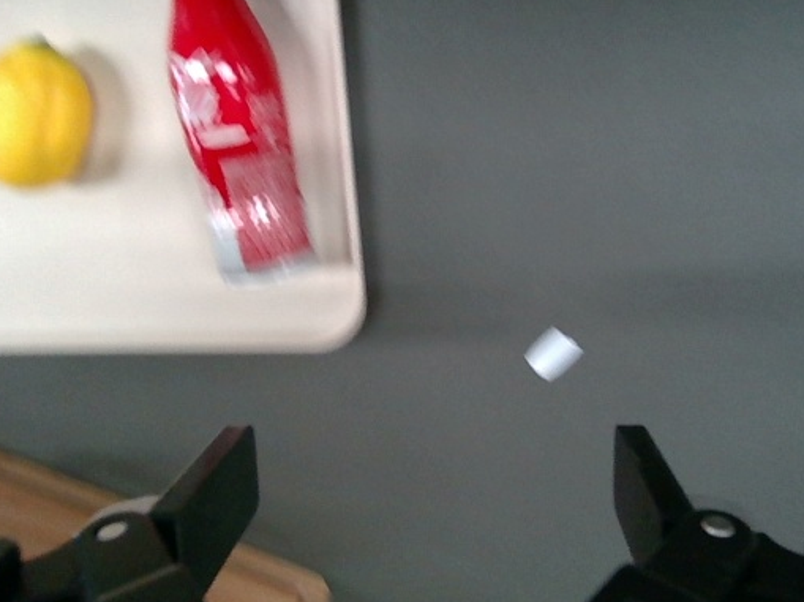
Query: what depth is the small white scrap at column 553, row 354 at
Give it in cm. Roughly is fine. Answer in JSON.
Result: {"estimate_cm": 37}
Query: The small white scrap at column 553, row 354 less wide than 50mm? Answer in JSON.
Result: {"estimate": true}
